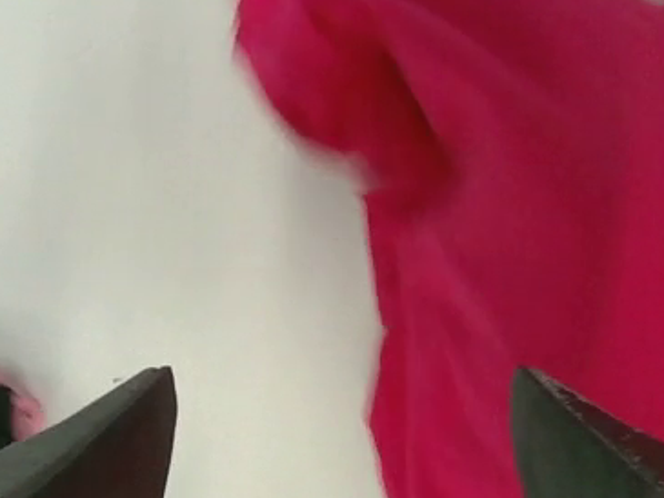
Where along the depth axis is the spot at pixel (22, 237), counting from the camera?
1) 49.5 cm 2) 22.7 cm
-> 1)
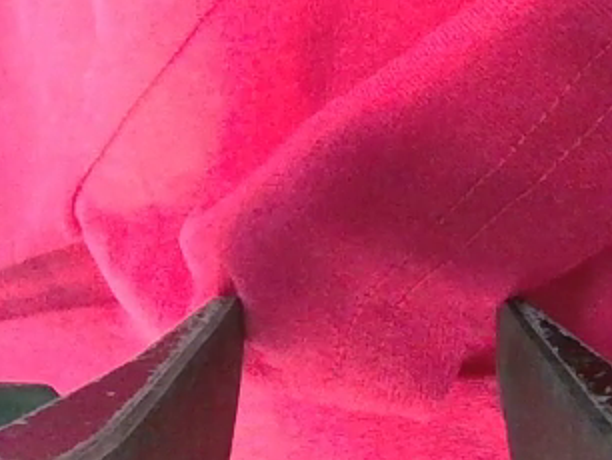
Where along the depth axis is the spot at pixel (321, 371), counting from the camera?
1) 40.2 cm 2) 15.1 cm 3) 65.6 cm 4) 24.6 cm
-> 2)
